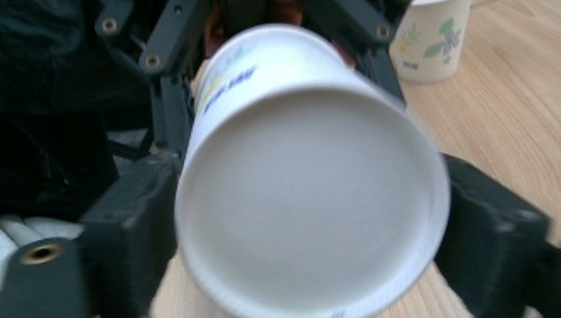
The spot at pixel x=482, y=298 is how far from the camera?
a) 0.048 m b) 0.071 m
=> b)
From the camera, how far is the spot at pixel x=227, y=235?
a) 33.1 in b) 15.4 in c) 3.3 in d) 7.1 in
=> c)
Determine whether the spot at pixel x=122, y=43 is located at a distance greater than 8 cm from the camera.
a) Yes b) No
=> a)
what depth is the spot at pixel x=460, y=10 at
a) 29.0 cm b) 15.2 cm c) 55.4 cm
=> a)
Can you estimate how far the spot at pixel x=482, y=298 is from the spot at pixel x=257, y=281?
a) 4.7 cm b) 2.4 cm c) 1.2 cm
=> a)
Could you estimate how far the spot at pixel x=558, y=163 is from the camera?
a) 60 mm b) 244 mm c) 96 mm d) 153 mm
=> b)
